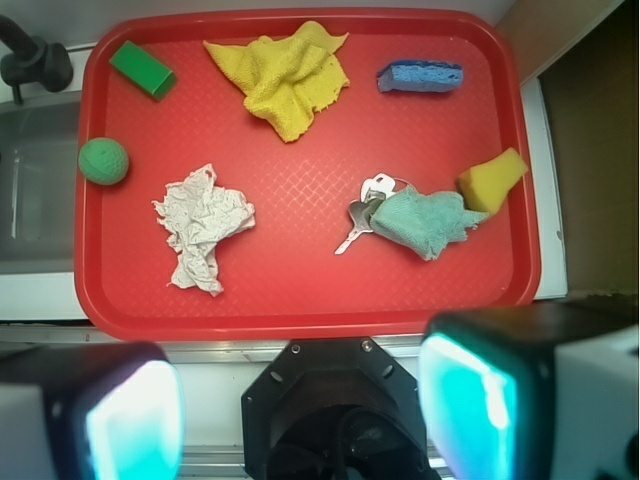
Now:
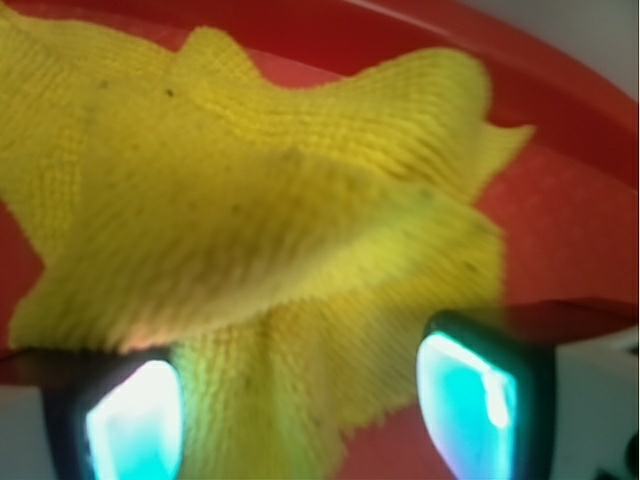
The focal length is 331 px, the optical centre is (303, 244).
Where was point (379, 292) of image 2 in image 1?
[318, 76]
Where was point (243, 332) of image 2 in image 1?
[291, 91]
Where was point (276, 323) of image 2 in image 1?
[297, 87]
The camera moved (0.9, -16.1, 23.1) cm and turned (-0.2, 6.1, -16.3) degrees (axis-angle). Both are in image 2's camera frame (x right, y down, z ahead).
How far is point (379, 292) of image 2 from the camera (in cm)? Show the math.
Same point in image 1: (318, 76)
Lens distortion: small
Corrected for the turn = (318, 76) rotated by (0.2, -6.1, 16.3) degrees = (330, 82)
Parallax in y = 82 - 292 = -210 px
Pixels from centre = 82 - 244 = -162 px
Depth = (focal length · move down - pixels from centre · move ahead) / parallax = (331 · (-16.1) - (-162) · 23.1) / (-210) = (-5329.1 - (-3742.2)) / (-210) = -1586.9 / (-210) = 7.6 cm
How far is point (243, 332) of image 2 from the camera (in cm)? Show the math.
Same point in image 1: (291, 91)
Lens distortion: small
Corrected for the turn = (291, 91) rotated by (0.2, -6.1, 16.3) degrees = (300, 87)
Parallax in y = 87 - 332 = -245 px
Pixels from centre = 87 - 244 = -157 px
Depth = (focal length · move down - pixels from centre · move ahead) / parallax = (331 · (-16.1) - (-157) · 23.1) / (-245) = (-5329.1 - (-3626.7)) / (-245) = -1702.4 / (-245) = 6.9 cm
